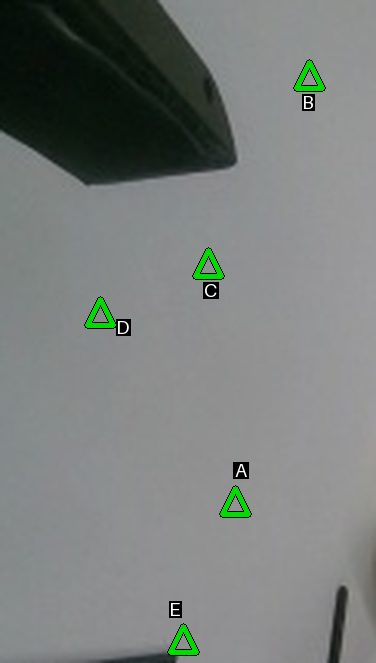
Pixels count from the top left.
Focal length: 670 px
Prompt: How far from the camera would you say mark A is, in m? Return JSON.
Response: {"result_m": 0.290}

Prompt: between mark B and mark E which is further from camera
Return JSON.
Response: {"result": "mark B"}

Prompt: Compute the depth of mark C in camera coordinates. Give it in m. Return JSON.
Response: {"result_m": 0.277}

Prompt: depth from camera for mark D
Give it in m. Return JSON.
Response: {"result_m": 0.230}

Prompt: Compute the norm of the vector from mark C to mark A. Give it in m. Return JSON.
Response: {"result_m": 0.104}

